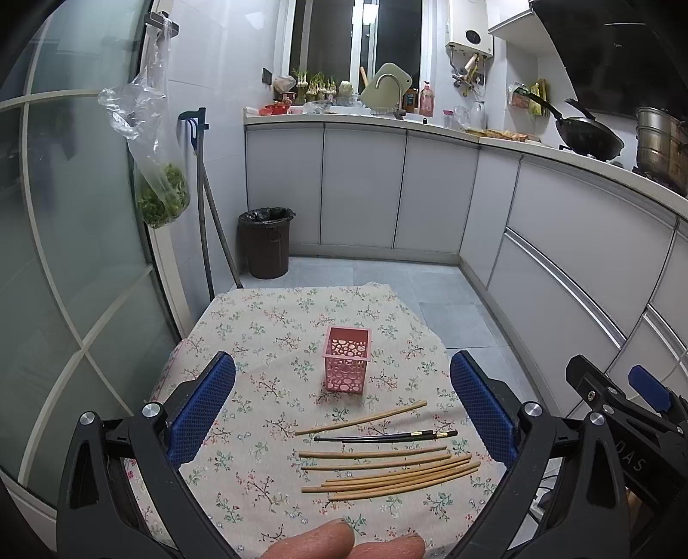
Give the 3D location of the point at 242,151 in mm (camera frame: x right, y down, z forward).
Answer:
(-502, -636, 1128)

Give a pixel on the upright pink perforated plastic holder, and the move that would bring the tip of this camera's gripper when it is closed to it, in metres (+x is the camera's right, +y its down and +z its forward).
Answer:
(346, 359), offset (0.004, 0.090, 0.275)

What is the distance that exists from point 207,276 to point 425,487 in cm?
86.0

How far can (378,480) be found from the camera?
308mm

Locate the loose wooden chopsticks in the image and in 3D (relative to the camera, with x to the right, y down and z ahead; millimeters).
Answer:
[387,465], at (66, 283, 330)

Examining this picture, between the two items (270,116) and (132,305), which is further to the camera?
(270,116)

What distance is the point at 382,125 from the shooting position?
3.585ft

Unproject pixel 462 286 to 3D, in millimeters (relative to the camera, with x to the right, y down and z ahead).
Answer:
(631, 32, 1318)

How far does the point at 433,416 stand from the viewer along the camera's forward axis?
15.91 inches

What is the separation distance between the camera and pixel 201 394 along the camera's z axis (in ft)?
0.26

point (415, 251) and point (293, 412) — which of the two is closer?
point (293, 412)

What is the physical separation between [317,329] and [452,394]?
325mm

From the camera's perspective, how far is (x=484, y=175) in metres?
1.12

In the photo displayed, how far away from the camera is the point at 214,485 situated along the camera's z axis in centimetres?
26.8

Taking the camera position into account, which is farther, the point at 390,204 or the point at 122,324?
the point at 390,204

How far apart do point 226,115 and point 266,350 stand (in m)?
0.97

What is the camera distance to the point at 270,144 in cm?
115.3

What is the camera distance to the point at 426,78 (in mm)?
1432

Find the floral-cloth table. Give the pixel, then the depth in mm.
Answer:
[267, 318], 613 mm

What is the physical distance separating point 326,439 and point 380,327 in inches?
11.96
